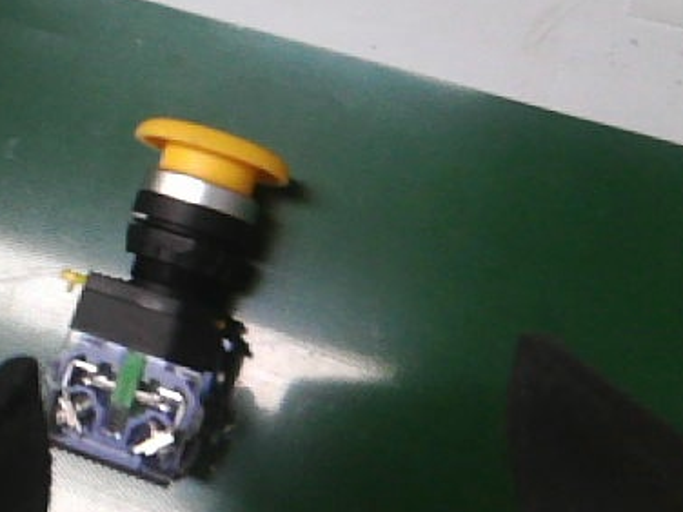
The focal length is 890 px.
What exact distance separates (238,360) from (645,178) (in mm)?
107

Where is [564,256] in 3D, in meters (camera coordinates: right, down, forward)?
(0.053, 0.000, 0.217)

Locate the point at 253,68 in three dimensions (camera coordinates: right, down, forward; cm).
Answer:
(-2.3, -4.9, 22.6)

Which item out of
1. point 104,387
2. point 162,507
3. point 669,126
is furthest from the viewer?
point 669,126

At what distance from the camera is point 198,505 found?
0.211 m

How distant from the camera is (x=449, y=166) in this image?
0.725 ft

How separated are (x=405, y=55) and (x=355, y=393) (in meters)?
0.104

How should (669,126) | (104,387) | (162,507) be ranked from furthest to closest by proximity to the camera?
(669,126), (162,507), (104,387)

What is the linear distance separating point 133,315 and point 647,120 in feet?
0.507

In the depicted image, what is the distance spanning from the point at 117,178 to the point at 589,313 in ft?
0.393

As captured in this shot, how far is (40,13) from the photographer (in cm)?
23.1

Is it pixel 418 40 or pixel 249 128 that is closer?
pixel 249 128

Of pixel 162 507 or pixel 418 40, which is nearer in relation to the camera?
pixel 162 507

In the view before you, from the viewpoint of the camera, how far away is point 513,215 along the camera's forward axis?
21.9 centimetres

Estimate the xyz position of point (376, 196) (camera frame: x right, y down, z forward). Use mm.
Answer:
(9, -15, 221)

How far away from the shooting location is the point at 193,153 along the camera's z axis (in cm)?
19.9

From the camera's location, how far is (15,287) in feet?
0.721

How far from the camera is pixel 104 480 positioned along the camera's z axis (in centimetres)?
21.2

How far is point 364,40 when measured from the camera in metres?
0.263

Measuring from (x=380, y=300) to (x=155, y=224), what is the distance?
0.058 m

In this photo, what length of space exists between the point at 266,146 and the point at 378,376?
0.063 meters

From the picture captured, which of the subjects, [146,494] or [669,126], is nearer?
[146,494]

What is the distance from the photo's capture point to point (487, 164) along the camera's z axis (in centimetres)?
22.1
